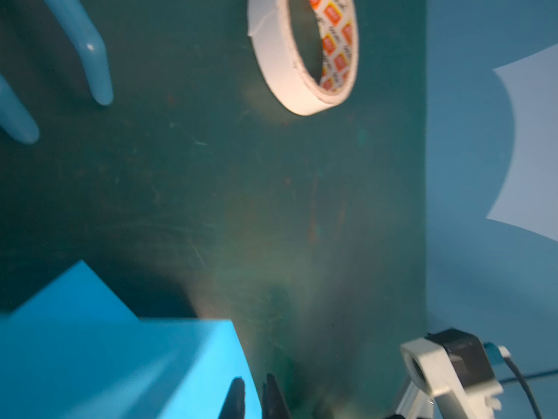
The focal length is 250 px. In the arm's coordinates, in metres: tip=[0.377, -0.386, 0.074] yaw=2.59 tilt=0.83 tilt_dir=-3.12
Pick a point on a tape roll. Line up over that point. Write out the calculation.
Tape roll: at (306, 97)
Spot straight below the gripper: (179, 323)
Gap right in the image: about 0.078 m
Gap up in the image: about 0.127 m
Image right, in the arm's axes = (cos(yaw), sin(yaw)) = (cos(2.59), sin(2.59)) = (-0.852, 0.524)
Image up, in the arm's axes = (-sin(yaw), cos(yaw)) = (-0.524, -0.852)
Move = gap right * image right + gap up * image up = 0.078 * (-0.852, 0.524) + 0.127 * (-0.524, -0.852) = (-0.133, -0.067) m
Target = tip + move = (0.377, -0.386) + (-0.133, -0.067) = (0.244, -0.453) m
Length of the move = sqrt((-0.133)^2 + (-0.067)^2) = 0.149 m
Already lined up (within 0.02 m)? 0.149 >= 0.02, so no
